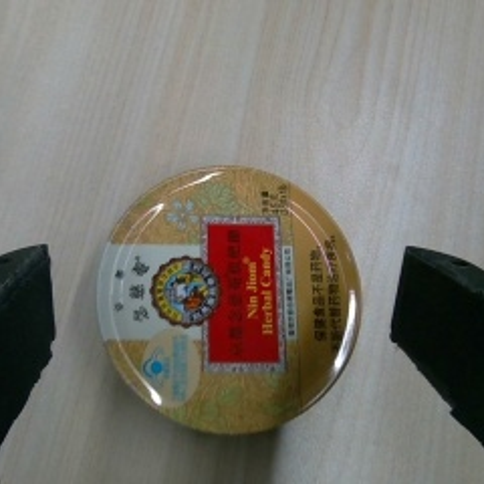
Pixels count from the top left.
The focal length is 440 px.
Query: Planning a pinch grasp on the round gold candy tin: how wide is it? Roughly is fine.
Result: I'd say 7 cm.
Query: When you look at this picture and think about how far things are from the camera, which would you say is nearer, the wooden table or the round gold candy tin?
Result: The round gold candy tin, by the look of it.
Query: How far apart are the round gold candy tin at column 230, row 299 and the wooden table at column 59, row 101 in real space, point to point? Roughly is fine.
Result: ~9 cm
